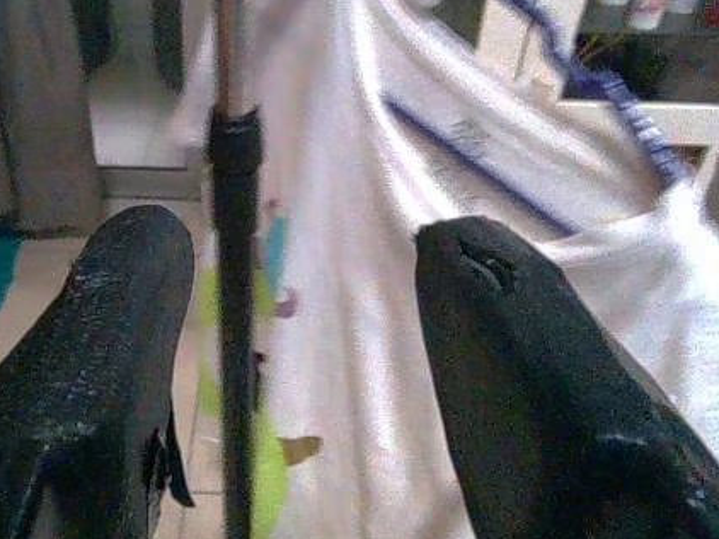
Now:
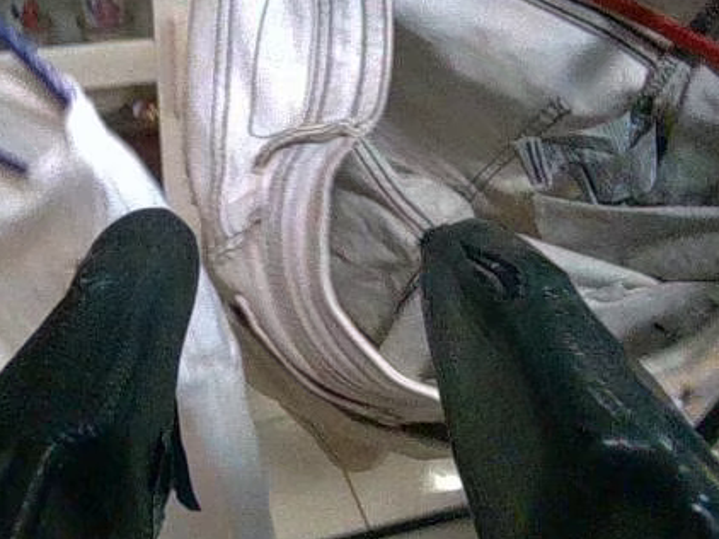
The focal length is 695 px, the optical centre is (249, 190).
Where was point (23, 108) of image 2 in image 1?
[595, 152]
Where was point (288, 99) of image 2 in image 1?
out of view
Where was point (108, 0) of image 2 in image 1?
hidden
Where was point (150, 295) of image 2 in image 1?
on the gripper
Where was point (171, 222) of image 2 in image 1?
on the gripper
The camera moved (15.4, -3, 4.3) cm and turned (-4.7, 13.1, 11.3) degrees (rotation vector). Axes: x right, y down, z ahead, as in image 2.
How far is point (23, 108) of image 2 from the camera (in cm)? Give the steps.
In image 1: (595, 152)
Lens distortion: small
Corrected for the turn = (595, 152) rotated by (4.7, -13.1, -11.3) degrees = (399, 52)
Shift in x = 399 - 23 = 376 px
Pixels from centre = 399 - 249 = 150 px
Depth = (focal length * move right - pixels from centre * move ahead) / shift = (695 * 15.4 - 150 * 4.3) / 376 = (10703 - 645) / 376 = 10058 / 376 = 26.8 cm
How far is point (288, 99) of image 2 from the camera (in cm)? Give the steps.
In image 1: out of view, so can't triangulate
Estimated depth: about 29.0 cm
